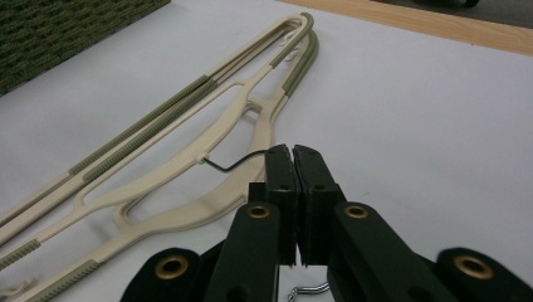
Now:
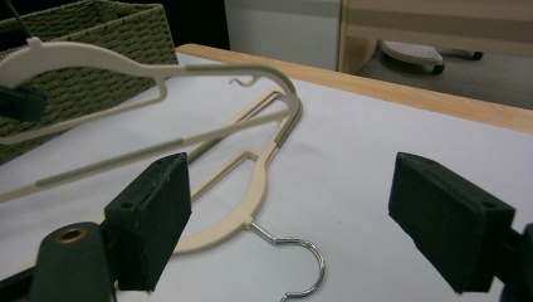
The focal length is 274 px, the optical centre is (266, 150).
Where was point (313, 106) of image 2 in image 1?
[332, 42]
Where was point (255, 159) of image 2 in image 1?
[259, 110]
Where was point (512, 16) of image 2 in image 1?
out of view
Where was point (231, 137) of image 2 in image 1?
[230, 83]
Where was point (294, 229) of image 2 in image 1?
hidden
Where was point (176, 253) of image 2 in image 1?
[161, 231]
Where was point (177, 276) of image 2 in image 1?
hidden
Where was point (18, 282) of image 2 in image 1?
on the gripper
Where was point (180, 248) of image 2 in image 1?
[165, 225]
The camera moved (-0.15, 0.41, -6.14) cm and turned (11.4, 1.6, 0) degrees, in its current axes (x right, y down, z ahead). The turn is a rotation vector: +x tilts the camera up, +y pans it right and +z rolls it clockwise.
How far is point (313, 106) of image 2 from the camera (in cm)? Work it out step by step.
Same point in image 1: (332, 42)
Lens distortion: small
Corrected for the turn = (332, 42) rotated by (-11.4, -1.6, 0) degrees = (321, 102)
Parallax in x = 321 - 313 = 8 px, too small to triangulate
Depth ~ 39.5 cm
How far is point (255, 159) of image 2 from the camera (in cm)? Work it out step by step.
Same point in image 1: (259, 110)
Lens distortion: small
Corrected for the turn = (259, 110) rotated by (-11.4, -1.6, 0) degrees = (251, 165)
Parallax in y = 165 - 159 = 6 px, too small to triangulate
Depth ~ 32.0 cm
